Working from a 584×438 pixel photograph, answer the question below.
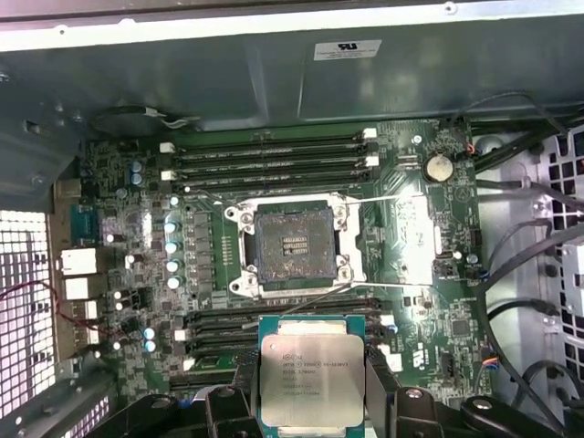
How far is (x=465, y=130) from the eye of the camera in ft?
0.92

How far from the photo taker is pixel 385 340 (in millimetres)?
259

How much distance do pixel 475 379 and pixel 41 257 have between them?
32.1 centimetres

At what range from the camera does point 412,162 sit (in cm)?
27.9

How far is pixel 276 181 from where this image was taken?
0.901 feet

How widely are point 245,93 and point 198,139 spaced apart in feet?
0.25

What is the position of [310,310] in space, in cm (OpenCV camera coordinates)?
(1.5, 6.5, 26.9)

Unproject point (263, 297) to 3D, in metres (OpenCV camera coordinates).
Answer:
(-0.020, 0.057, 0.273)

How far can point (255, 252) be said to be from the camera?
272mm

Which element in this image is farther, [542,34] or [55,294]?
[55,294]

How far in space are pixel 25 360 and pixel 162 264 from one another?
10.0 cm

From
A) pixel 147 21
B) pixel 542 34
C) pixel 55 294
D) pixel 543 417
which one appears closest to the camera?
pixel 147 21

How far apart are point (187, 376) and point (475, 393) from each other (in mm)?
220

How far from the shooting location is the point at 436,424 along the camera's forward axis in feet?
0.30

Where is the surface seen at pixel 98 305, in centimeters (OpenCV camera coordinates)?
(-13.9, 6.0, 25.9)

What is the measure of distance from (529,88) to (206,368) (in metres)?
0.30

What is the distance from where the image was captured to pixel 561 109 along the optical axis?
0.907 feet

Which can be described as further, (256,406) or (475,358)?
(475,358)

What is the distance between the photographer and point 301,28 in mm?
128

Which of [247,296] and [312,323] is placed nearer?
[312,323]

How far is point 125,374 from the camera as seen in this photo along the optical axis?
27.1 cm

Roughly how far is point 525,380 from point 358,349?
19.3cm

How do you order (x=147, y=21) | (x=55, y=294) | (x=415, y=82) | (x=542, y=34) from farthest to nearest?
(x=55, y=294), (x=415, y=82), (x=542, y=34), (x=147, y=21)
